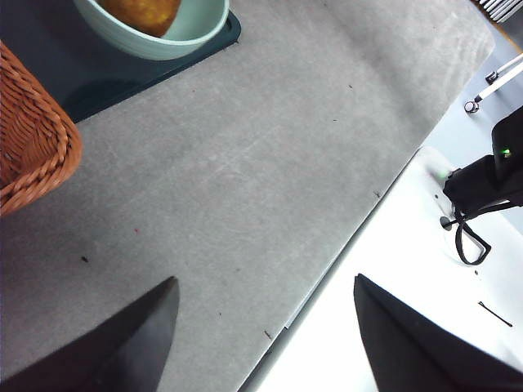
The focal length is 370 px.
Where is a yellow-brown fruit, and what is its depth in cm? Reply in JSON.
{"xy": [143, 12], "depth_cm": 30.4}
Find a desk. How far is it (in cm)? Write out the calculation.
Position in the image: (246, 163)
Edges: (127, 100), (331, 262)
Size in pixels = sqrt((331 - 127)^2 + (262 - 100)^2) = 260 px
Real size: about 25.2 cm
Depth = focal length * real size / size in pixels = 370 * 25.2 / 260 = 35.9 cm
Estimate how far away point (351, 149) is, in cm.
45.8
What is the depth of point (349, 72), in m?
0.519
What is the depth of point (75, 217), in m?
0.286
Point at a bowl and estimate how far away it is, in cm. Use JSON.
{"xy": [163, 50], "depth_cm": 29.0}
